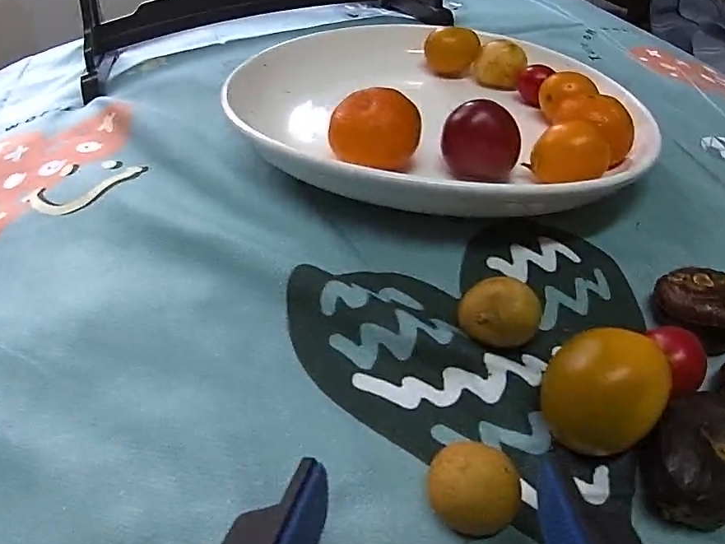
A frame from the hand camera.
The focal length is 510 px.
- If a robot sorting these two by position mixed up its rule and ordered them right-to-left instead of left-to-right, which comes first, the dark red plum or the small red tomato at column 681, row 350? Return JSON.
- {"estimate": "the small red tomato"}
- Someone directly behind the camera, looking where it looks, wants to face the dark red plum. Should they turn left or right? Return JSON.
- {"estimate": "right"}
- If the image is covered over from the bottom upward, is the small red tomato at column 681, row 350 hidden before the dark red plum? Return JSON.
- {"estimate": "yes"}
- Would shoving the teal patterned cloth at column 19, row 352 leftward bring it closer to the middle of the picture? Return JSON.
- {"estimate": "no"}
